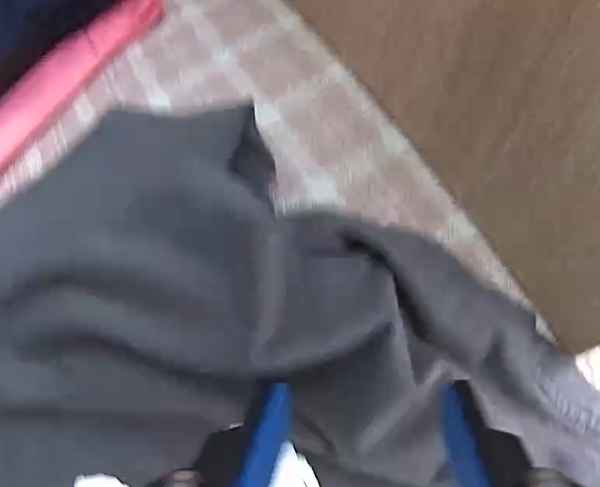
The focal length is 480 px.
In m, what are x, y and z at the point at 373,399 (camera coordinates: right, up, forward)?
(0.025, -0.055, 0.161)

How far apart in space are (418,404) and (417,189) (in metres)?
0.085

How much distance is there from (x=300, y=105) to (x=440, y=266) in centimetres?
9.6

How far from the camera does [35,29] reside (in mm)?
217

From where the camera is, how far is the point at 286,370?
6.69 inches

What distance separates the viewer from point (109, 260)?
19.3 cm

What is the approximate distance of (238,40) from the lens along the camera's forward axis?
0.231 meters

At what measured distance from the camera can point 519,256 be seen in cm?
16.4

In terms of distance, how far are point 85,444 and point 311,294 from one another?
0.117 m

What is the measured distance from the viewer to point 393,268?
17.5cm

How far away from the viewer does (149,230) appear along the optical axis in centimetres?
19.6

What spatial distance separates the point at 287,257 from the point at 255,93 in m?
0.084

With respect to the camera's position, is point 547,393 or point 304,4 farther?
point 304,4

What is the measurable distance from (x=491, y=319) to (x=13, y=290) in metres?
0.215

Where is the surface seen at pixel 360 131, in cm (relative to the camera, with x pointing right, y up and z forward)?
(2.5, 4.8, 20.2)

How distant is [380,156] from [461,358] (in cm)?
8.9

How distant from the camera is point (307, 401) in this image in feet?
0.548

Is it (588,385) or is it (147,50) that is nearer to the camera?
(588,385)

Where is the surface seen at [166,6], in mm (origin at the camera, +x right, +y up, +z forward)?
(-82, 139, 251)

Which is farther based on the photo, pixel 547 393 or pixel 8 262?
pixel 8 262

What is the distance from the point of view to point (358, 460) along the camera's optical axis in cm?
15.7
